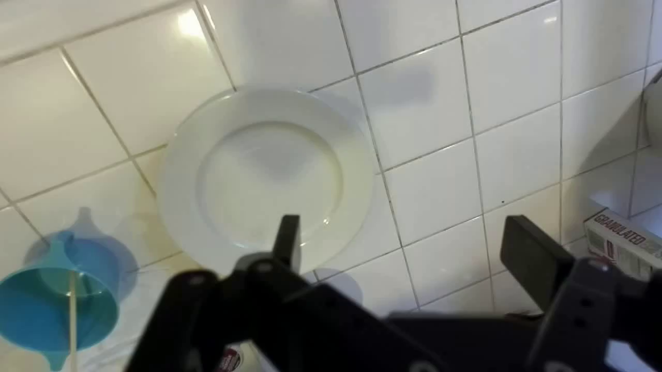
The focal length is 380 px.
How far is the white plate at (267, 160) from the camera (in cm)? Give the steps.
True span ≈ 20.7 cm
Opposite edges: (159, 184), (372, 178)
Span in the image = √((372 - 159)² + (184 - 178)²) = 213 px
Distance from the camera = focal length · true span / span in the image = 380 · 20.7 / 213 = 36.9 cm
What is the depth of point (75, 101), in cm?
31.7
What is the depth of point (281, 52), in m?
0.338
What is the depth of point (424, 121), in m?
0.401
